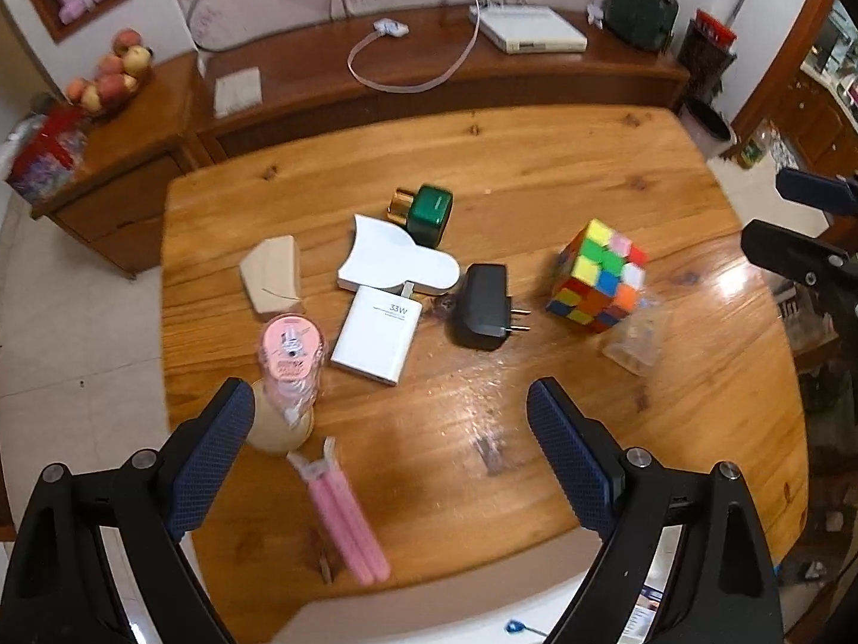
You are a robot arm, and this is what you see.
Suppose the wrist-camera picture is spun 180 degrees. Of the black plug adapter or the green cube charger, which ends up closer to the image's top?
The black plug adapter.
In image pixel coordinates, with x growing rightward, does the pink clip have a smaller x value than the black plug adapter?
Yes.
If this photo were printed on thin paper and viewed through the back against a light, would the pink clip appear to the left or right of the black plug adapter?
Right.
